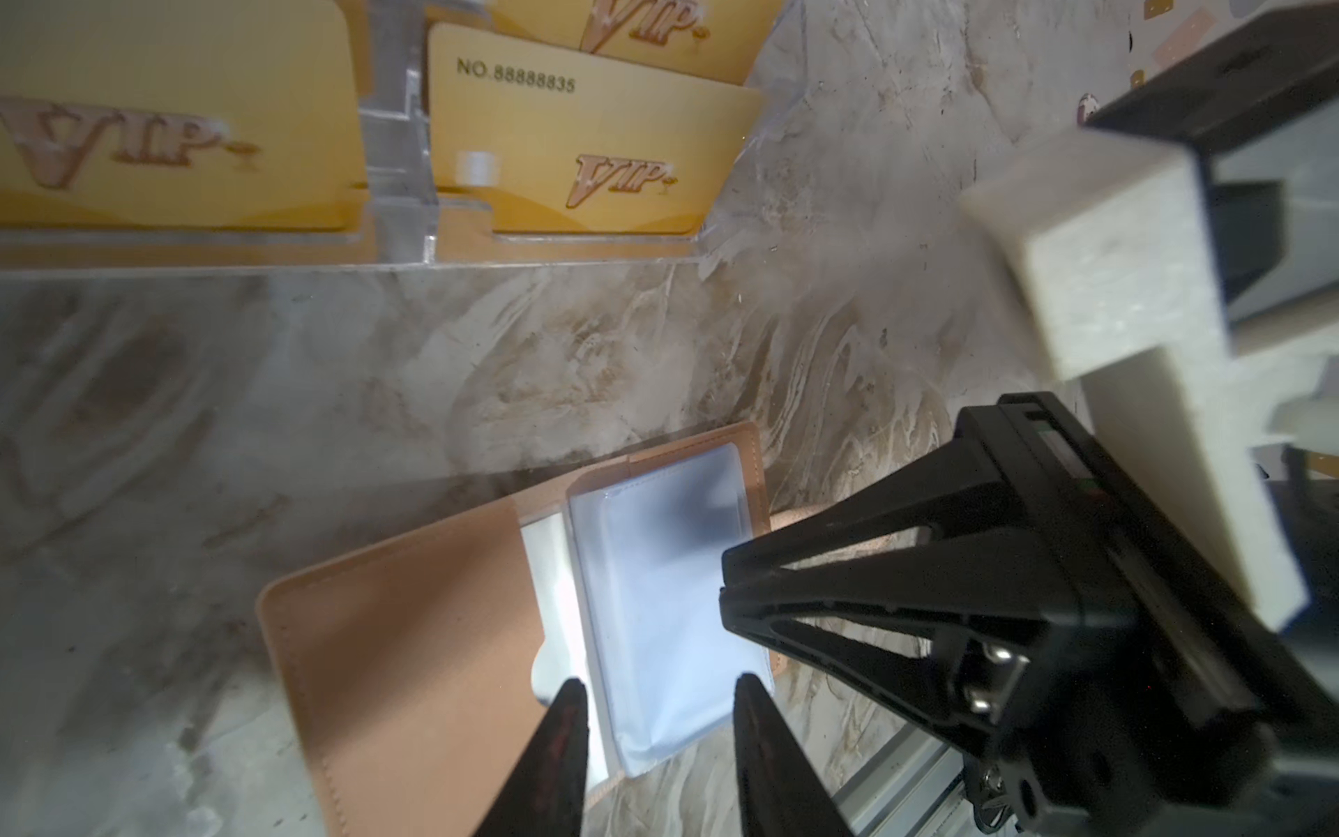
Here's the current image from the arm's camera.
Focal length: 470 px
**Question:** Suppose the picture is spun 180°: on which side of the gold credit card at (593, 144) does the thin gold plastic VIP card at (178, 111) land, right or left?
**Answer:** right

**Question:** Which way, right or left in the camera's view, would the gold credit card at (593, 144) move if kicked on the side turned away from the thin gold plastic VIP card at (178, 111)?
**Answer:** left

